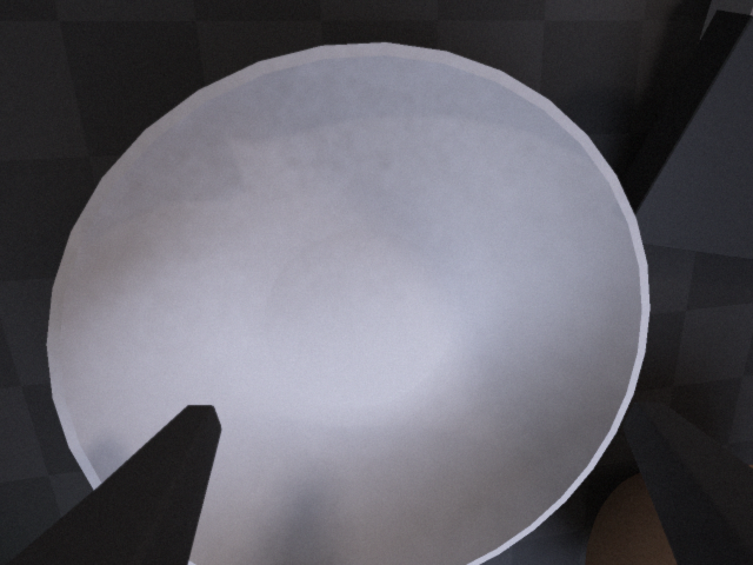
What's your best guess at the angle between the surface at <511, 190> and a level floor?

44 degrees

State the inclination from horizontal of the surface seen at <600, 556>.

67 degrees

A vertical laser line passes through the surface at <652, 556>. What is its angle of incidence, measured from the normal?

85 degrees

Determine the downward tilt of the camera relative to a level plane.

70 degrees

